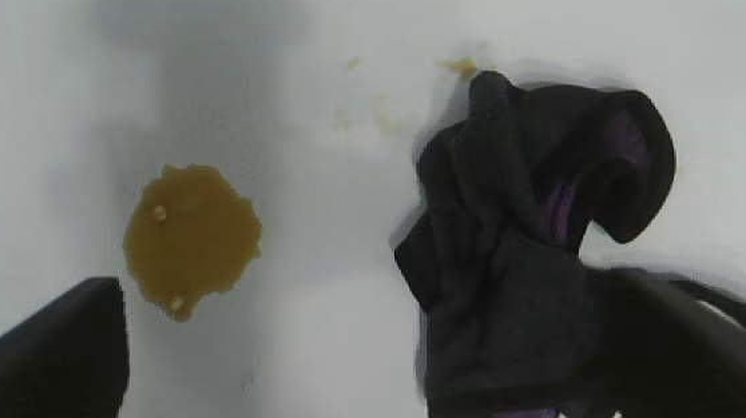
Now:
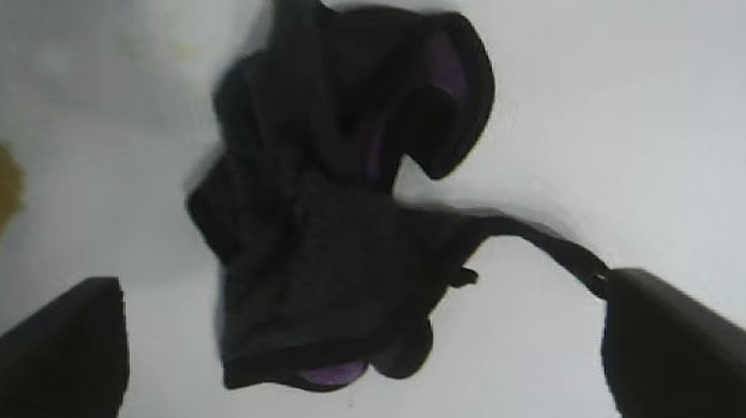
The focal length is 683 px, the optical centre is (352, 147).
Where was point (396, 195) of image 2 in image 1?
[582, 257]
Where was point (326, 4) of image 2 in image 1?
[514, 84]
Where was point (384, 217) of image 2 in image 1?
[574, 274]
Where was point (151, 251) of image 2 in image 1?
[361, 296]
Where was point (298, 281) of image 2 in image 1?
[495, 328]
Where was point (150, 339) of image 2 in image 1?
[358, 374]
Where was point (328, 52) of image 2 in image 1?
[522, 128]
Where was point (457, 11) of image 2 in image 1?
[637, 89]
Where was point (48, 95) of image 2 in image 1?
[281, 163]
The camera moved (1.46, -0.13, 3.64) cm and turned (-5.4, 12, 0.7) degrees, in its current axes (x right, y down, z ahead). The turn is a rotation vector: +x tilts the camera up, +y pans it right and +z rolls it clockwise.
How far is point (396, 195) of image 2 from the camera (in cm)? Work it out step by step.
In image 1: (582, 257)
Lens distortion: small
Without the rotation = (582, 257) rotated by (5.4, -12, -0.7) degrees = (430, 186)
Disparity in x = 430 - 396 = 34 px
Pixels from centre = 430 - 352 = 78 px
Depth = (focal length * move right - pixels from centre * move ahead) / disparity = (683 * 1.46 - 78 * 3.64) / 34 = (997.18 - 283.92) / 34 = 713.26 / 34 = 21.0 cm
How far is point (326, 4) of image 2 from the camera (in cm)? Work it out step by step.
In image 1: (514, 84)
Lens distortion: small
Without the rotation = (514, 84) rotated by (5.4, -12, -0.7) degrees = (368, 20)
Disparity in x = 368 - 326 = 42 px
Pixels from centre = 368 - 352 = 16 px
Depth = (focal length * move right - pixels from centre * move ahead) / disparity = (683 * 1.46 - 16 * 3.64) / 42 = (997.18 - 58.24) / 42 = 938.94 / 42 = 22.4 cm
